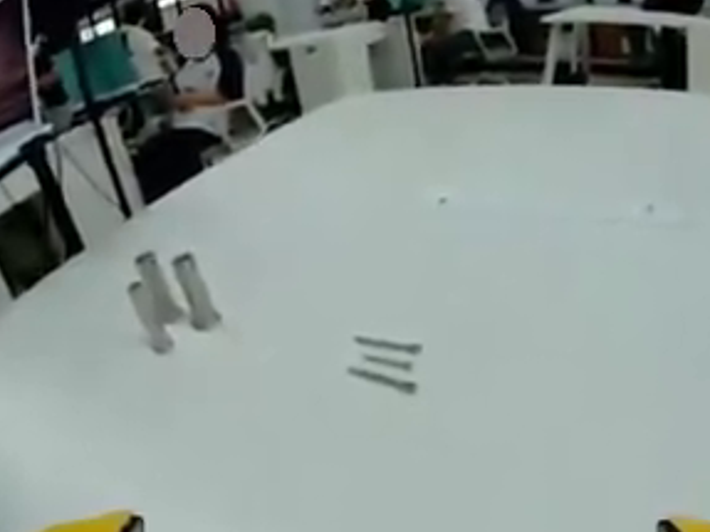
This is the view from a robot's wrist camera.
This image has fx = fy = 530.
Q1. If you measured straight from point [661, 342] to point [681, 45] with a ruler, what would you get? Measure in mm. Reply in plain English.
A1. As the crow flies, point [661, 342] to point [681, 45] is 3472 millimeters.

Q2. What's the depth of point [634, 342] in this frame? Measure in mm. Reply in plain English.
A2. The camera is separated from point [634, 342] by 314 millimeters.

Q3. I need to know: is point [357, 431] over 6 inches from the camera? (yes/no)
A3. yes

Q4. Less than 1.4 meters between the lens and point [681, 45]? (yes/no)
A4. no

